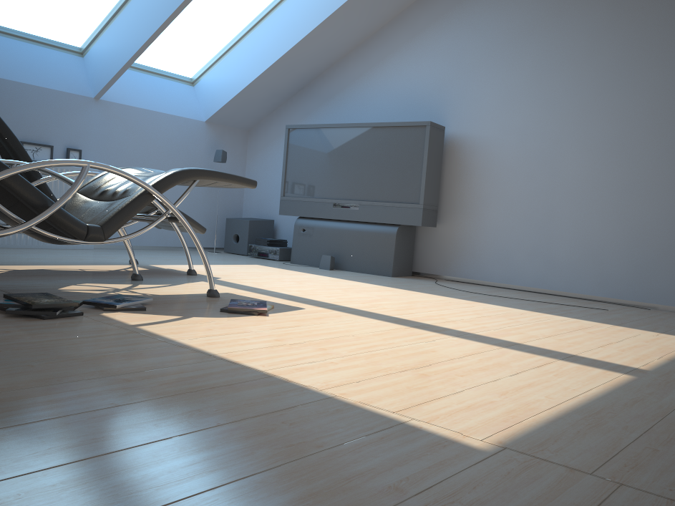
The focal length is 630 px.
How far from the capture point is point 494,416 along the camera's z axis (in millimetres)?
1695

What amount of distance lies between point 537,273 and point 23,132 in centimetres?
479

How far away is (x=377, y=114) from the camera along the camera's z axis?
260 inches

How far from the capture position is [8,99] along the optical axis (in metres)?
5.64

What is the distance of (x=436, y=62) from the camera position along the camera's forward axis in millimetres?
6169

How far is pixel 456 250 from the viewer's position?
601 cm

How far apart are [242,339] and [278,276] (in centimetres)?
264

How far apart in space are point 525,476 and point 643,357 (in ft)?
5.76

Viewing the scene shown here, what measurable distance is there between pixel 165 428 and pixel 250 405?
269 millimetres

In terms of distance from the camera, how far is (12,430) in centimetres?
130

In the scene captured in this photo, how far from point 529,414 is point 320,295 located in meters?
2.41

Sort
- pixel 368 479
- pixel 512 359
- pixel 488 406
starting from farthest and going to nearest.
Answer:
pixel 512 359
pixel 488 406
pixel 368 479

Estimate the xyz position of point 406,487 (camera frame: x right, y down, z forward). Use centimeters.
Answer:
(13, 44, 119)

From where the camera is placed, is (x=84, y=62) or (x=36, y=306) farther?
(x=84, y=62)

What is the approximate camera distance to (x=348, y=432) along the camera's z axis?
1469 mm

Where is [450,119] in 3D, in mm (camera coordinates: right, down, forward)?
(1078, -1270, 6068)

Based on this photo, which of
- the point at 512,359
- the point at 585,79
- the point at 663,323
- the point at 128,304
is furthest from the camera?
the point at 585,79

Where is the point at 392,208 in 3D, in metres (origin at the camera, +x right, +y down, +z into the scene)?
(0.52, -0.42, 5.95)

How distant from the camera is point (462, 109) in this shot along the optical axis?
19.7 feet

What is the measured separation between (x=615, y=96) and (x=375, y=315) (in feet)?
10.2

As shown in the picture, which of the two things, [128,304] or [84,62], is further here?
[84,62]

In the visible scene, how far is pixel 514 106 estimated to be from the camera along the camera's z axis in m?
5.66

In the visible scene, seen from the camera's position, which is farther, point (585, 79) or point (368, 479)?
point (585, 79)
